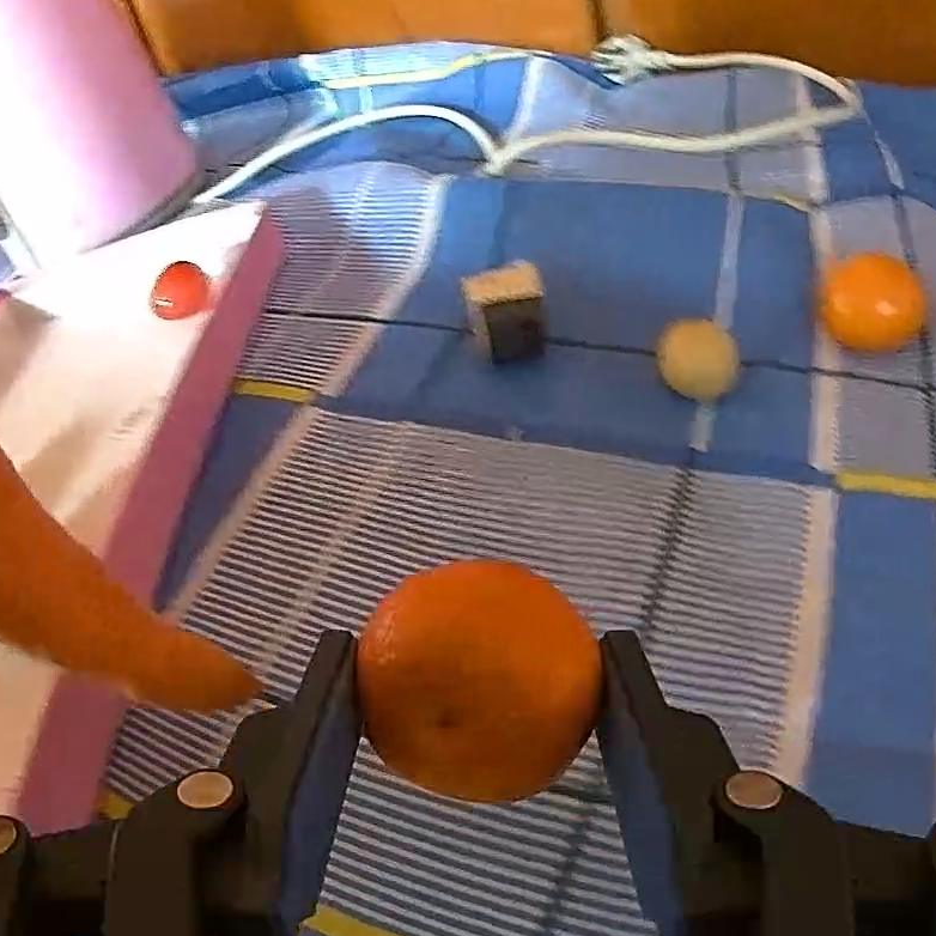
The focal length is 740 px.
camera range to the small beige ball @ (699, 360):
22.3 cm
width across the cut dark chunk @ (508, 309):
2.5 cm
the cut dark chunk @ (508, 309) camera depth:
24.4 cm
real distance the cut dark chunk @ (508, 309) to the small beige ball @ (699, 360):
6.6 cm
